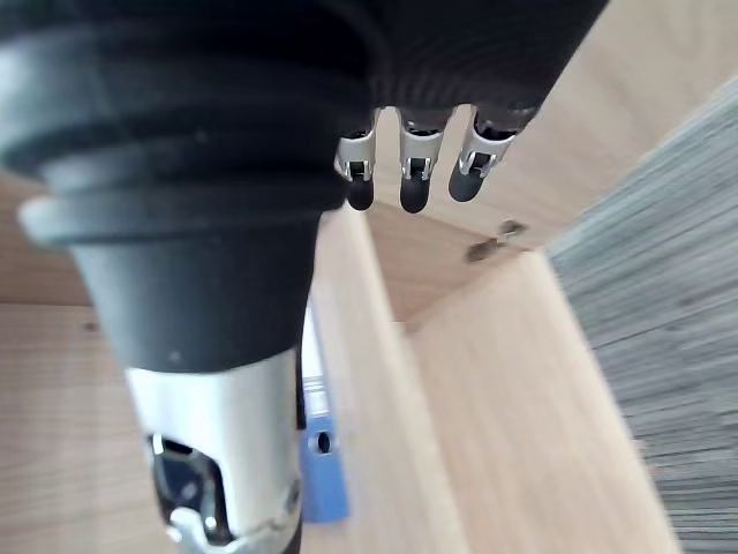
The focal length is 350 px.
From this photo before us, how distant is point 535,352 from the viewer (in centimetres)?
59.7

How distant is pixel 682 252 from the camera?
493 millimetres

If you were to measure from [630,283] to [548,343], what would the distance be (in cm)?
15.4

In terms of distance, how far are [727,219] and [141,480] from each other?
82.9cm

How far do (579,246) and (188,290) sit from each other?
2.258 ft

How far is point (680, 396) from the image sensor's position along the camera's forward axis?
48.8 centimetres

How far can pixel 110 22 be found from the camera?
0.040 meters

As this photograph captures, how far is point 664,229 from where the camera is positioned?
51.1cm

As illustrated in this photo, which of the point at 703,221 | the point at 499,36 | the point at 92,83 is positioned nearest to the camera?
the point at 92,83

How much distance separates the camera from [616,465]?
0.500m

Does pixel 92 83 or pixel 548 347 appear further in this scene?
pixel 548 347

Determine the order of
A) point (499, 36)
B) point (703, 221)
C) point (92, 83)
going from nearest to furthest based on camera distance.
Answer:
point (92, 83)
point (499, 36)
point (703, 221)

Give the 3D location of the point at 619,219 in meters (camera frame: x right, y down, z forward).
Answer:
(0.420, -0.117, 0.557)

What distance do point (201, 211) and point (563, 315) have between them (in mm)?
653

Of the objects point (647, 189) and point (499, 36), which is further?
point (647, 189)

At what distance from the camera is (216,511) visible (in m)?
0.065

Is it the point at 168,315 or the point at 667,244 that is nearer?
the point at 168,315

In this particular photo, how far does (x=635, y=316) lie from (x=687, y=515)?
28.6 cm

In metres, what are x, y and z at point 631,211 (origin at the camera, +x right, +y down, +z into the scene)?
(0.430, -0.127, 0.544)

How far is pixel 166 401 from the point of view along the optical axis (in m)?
0.064

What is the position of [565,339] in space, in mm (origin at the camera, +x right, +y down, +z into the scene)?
(335, 78, 563)

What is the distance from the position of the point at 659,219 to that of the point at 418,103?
2.032ft

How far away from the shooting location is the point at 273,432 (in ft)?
0.221
